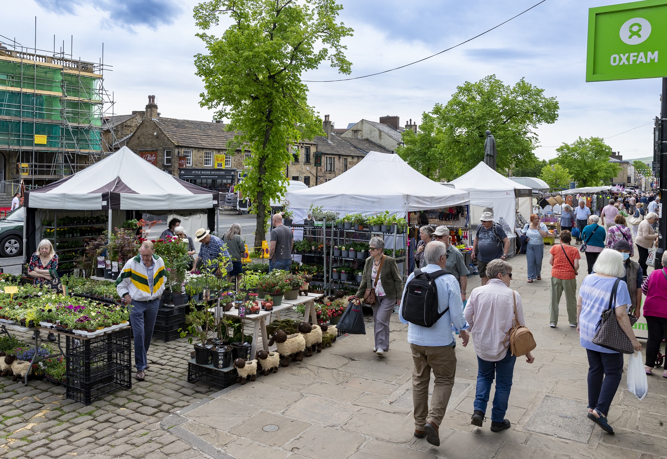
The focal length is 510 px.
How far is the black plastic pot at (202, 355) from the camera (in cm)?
635.5
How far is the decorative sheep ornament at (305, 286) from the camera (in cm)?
846.9
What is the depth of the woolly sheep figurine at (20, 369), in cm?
637.9
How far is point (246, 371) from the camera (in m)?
6.336
